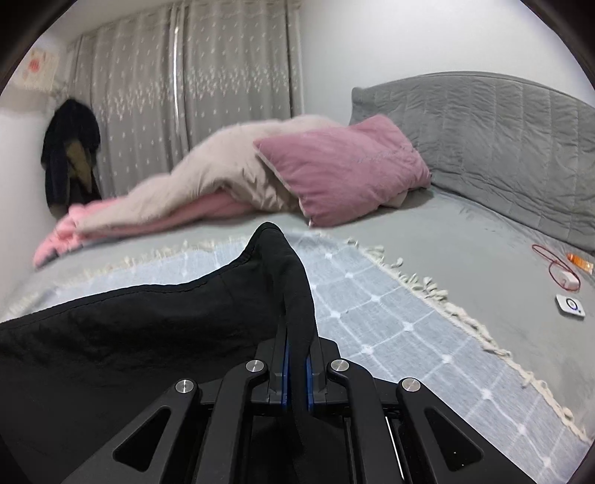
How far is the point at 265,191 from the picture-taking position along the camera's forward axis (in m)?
0.681

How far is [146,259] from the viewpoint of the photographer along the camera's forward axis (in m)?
0.475

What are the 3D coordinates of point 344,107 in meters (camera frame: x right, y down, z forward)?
(0.376, -1.236, 1.536)

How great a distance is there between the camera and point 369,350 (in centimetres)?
24.7

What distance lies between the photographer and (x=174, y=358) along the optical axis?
0.573ft

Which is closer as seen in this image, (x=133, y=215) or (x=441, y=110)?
(x=133, y=215)

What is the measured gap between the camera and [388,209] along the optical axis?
0.716 m

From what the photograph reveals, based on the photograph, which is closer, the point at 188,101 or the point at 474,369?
the point at 474,369

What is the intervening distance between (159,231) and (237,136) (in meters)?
0.418

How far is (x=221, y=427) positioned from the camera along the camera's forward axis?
4.3cm

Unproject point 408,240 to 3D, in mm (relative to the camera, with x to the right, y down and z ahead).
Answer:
(260, -49, 500)

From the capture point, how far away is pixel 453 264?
0.396m

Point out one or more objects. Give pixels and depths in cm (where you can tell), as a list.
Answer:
- grey quilted headboard (501, 141)
- bed (483, 238): 50.4 cm
- pale blue checked throw (372, 309): 31.1 cm

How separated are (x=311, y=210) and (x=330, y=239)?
15.7cm

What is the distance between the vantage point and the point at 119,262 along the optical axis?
470 millimetres

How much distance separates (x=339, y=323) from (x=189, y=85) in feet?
7.318

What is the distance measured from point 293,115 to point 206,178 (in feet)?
6.164

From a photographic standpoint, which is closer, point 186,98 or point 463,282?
point 463,282
